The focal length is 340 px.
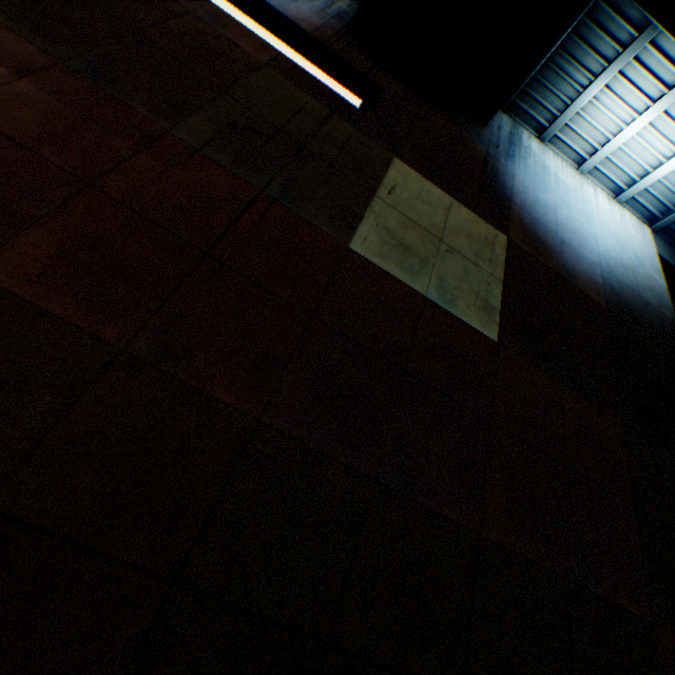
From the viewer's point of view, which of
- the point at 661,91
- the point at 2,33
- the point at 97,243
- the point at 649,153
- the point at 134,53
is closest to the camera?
the point at 97,243

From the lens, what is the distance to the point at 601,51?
9.23m

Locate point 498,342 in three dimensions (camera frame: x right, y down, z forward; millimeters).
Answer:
(2761, 81, 5793)

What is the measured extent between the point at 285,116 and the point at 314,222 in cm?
238

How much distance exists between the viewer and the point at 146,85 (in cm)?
496

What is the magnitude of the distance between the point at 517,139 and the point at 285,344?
10524 millimetres

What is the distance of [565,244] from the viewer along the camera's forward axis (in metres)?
8.52

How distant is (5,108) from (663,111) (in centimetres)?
1498

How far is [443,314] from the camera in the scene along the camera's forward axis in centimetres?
551

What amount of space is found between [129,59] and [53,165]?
248 centimetres

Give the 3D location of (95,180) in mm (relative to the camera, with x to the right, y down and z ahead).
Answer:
(-2865, -1854, 3994)

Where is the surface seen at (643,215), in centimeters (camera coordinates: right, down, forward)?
(1082, -430, 1191)

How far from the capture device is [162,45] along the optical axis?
5.47m

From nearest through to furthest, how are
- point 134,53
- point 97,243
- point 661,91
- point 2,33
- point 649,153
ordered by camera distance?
point 97,243 → point 2,33 → point 134,53 → point 661,91 → point 649,153

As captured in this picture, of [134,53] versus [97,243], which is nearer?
[97,243]

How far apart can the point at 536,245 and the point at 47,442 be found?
9166 mm

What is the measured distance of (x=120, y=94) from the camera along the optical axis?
15.4 ft

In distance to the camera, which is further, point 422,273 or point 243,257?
point 422,273

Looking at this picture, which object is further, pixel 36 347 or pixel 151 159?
pixel 151 159

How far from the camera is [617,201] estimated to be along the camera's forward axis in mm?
11531

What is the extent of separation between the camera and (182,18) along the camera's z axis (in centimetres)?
599

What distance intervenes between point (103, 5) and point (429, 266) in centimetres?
664

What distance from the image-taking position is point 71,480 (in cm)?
278
